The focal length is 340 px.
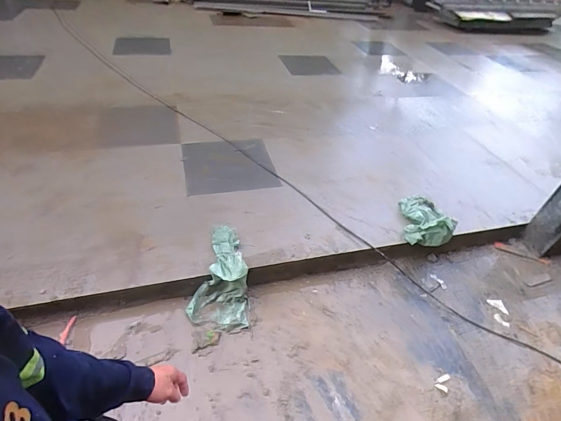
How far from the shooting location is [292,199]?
2.03 m

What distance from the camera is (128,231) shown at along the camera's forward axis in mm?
1759

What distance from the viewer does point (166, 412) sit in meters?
1.23

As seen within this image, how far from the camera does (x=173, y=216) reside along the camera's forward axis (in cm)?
183.2

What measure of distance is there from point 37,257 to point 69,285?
223 millimetres

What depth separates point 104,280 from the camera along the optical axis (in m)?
1.46

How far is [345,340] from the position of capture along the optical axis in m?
1.52

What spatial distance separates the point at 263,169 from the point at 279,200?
0.42 metres

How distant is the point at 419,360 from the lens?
1.48 meters

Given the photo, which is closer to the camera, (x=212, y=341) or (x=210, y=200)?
(x=212, y=341)

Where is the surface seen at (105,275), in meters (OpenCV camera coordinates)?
(-0.773, 0.289, 1.480)

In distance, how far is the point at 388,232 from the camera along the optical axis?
73.22 inches

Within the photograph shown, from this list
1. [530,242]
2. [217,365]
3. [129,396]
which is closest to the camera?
[129,396]

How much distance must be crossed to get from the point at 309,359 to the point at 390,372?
1.153 ft

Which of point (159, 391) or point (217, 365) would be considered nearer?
point (159, 391)

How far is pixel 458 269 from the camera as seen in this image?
6.154 ft

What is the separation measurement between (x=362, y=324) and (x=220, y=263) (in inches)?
28.62

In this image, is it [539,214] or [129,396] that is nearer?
[129,396]

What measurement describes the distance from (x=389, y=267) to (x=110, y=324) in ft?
4.65

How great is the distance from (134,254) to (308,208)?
0.96m

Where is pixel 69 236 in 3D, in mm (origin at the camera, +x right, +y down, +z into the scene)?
(-1033, 127, 1642)

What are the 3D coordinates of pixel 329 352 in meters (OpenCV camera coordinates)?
(0.216, 0.623, 1.474)

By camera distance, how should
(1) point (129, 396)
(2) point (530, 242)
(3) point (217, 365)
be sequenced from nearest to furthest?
(1) point (129, 396)
(3) point (217, 365)
(2) point (530, 242)
